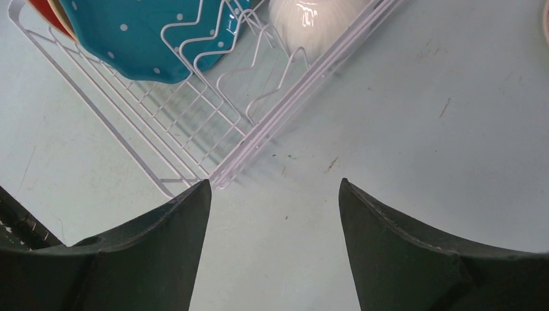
How far into the scene is the blue dotted plate seen at (142, 39), counting from the camera? Use centimetres. Digits only.
=> 28.9
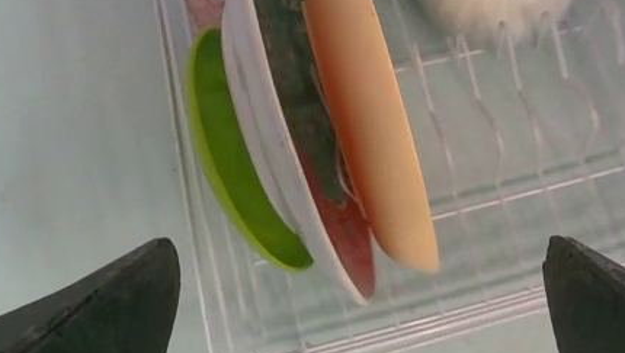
How far into the scene is the plates seen at (342, 231), counting from the camera? Use centimetres. Digits only.
=> 26.9
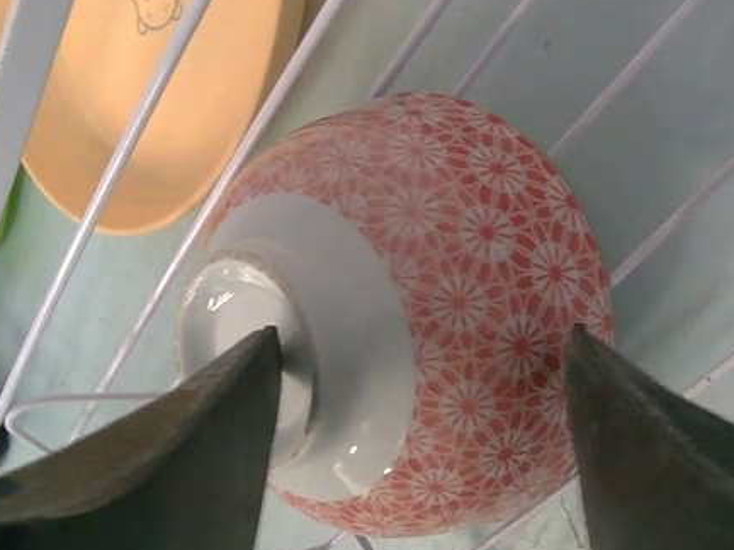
How far into the scene is the red floral bowl seen at (452, 297), counting from the camera? Use centimetres. Digits only.
=> 13.8
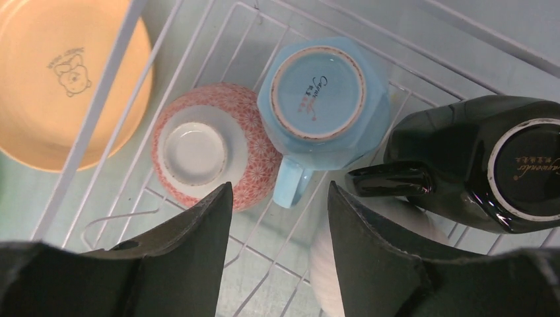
How far into the scene is the white bowl seen at (323, 281), counting from the camera? Use centimetres. Digits only.
=> 21.4
